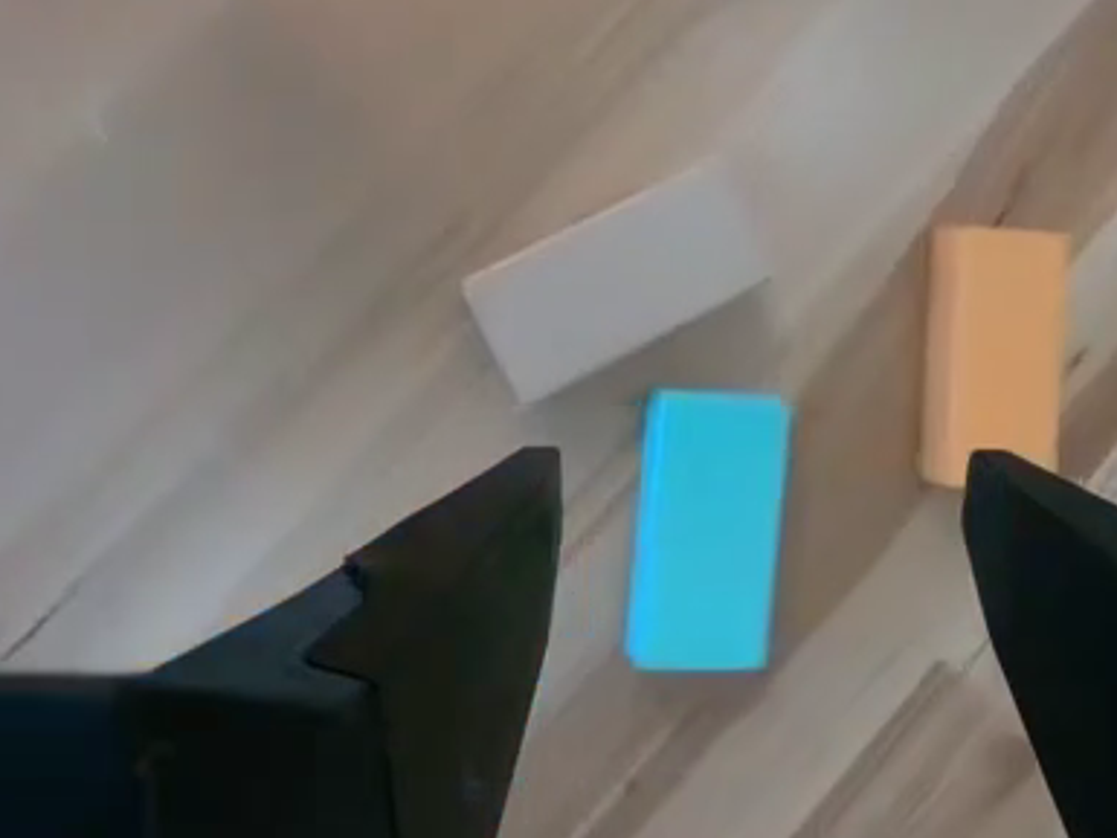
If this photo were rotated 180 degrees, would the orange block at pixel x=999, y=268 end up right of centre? No.
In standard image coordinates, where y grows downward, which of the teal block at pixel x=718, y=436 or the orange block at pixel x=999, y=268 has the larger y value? The teal block.
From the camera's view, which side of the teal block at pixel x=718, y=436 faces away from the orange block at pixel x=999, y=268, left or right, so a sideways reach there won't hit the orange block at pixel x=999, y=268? Left.
